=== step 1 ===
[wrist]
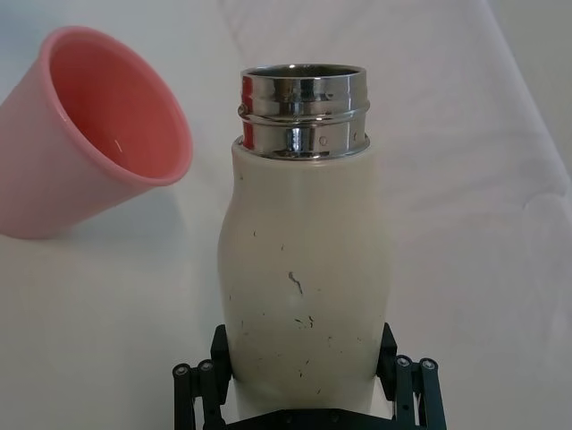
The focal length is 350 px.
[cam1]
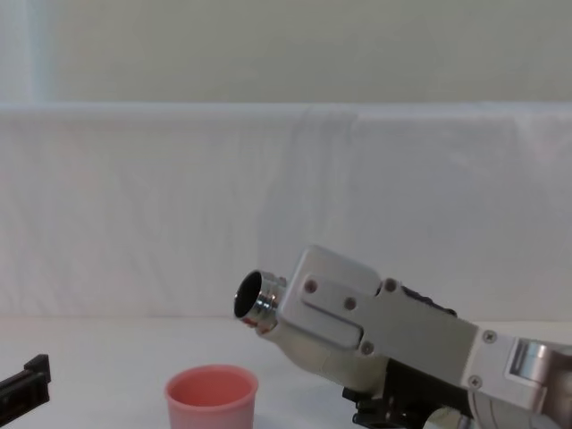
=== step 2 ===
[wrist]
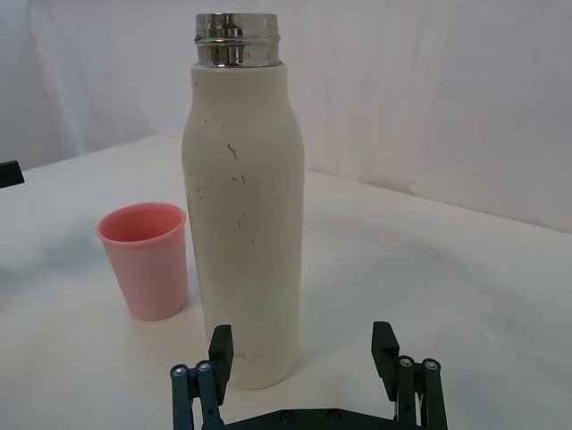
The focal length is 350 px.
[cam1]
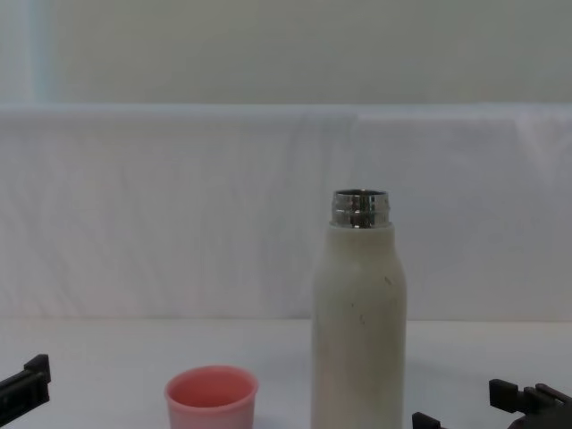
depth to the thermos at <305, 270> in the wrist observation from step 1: 4.4 inches.
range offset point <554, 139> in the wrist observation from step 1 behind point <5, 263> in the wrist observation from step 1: 9.7 inches.
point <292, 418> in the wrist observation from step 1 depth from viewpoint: 5.0 inches.
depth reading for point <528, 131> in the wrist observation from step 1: 15.0 inches.
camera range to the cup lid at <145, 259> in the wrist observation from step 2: 10.3 inches.
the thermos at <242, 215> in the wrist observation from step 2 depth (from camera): 7.1 inches.
